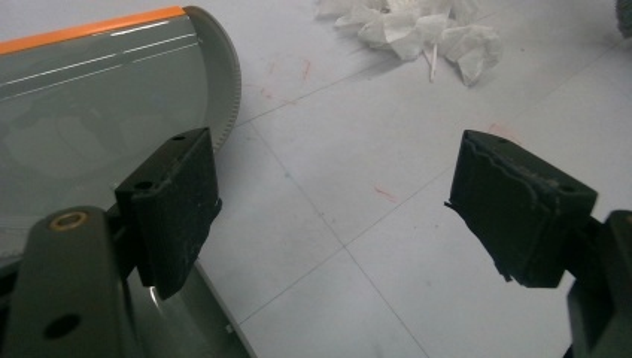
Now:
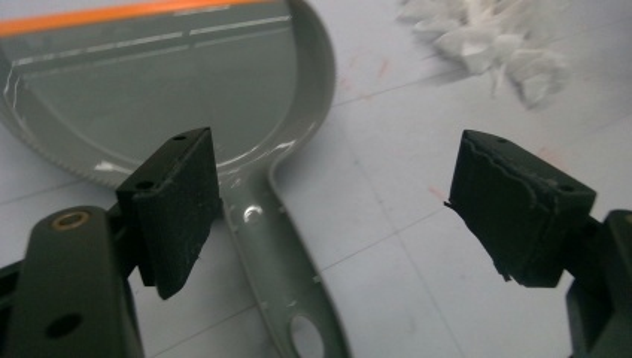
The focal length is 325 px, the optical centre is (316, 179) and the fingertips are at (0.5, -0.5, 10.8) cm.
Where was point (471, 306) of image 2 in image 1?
[444, 317]
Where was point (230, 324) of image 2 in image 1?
out of view
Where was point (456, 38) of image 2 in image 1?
[378, 26]
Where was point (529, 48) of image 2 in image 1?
[458, 26]
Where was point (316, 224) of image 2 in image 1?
[247, 254]
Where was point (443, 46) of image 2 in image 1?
[367, 38]
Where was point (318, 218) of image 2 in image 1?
[248, 247]
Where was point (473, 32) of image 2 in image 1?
[394, 17]
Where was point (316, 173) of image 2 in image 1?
[241, 195]
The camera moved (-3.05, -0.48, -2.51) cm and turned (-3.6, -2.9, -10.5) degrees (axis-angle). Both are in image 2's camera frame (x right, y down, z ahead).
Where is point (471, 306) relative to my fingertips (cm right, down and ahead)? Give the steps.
Match in image 1: (444, 317)
Lens distortion: small
Without the rotation = (444, 317) rotated by (3.6, 2.9, 10.5) degrees = (434, 318)
Disparity in x = 434 - 471 = -37 px
Pixels from centre = 434 - 316 = 118 px
Depth = (focal length · move right - pixels from centre · move ahead) / disparity = (325 · (-3.05) - 118 · (-2.51)) / (-37) = (-991.25 - (-296.18)) / (-37) = -695.07 / (-37) = 18.8 cm
Right of the camera = (x - centre x) · depth / focal length = (471 - 316) · 18.8 / 325 = 9.0 cm
Down from the camera = (y - centre y) · depth / focal length = (306 - 179) · 18.8 / 325 = 7.3 cm
From the fingertips = (right, down, depth) - fingertips = (9.0, 7.3, 18.8) - (0.5, -0.5, 10.8) = (8.5, 7.8, 8.0) cm
Would closing now pinch that exact spot? no
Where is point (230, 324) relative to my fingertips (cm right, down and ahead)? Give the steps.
Match in image 1: out of view, so can't triangulate
Depth by eye ≈ 15.3 cm
Right of the camera = (x - centre x) · depth / focal length = (230 - 316) · 15.3 / 325 = -4.0 cm
Down from the camera = (y - centre y) · depth / focal length = (324 - 179) · 15.3 / 325 = 6.8 cm
From the fingertips = (right, down, depth) - fingertips = (-4.0, 6.8, 15.3) - (0.5, -0.5, 10.8) = (-4.5, 7.3, 4.5) cm
Would closing now pinch that exact spot? no
